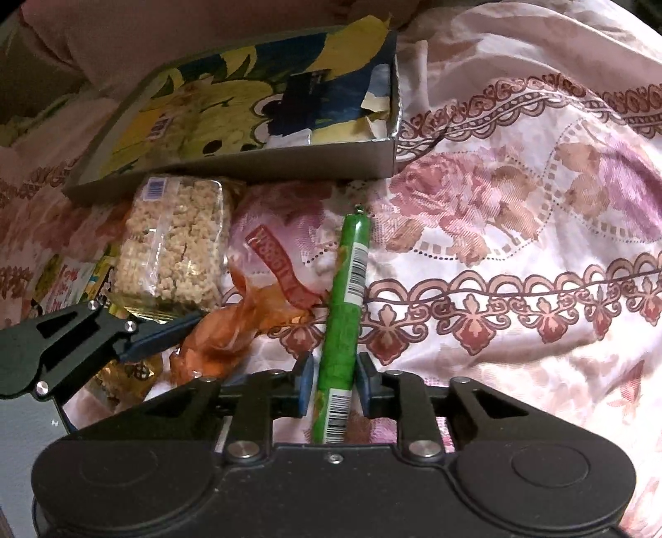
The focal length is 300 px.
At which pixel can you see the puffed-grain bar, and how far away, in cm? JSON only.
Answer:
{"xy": [174, 243], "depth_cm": 18.1}

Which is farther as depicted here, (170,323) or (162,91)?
(162,91)

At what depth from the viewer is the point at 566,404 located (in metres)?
0.135

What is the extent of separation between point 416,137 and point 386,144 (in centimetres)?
7.5

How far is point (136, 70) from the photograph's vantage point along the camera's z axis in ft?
1.248

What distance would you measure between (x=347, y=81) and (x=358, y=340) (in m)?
0.263

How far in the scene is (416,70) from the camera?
9.23 inches

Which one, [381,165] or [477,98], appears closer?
[381,165]

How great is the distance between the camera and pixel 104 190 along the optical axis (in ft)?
0.769

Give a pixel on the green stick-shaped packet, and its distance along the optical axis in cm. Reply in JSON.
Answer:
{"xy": [346, 297], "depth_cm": 15.9}

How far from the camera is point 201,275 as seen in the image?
0.576ft

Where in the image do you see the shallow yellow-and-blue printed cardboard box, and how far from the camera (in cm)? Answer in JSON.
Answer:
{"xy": [248, 103], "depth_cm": 27.7}

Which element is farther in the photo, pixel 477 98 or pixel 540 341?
pixel 477 98

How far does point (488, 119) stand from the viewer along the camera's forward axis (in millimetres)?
213

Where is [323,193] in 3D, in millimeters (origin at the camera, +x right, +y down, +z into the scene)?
(-8, -64, 209)

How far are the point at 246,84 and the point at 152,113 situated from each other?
0.142 meters

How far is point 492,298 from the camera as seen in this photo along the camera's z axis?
0.517 ft

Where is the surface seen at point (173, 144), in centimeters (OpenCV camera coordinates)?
(-14.4, -12.7, 23.0)

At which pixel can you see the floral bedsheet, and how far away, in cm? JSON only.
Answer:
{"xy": [517, 248], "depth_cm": 17.3}

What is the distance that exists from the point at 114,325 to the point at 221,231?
91 mm

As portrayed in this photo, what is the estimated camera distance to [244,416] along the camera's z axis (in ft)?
0.228
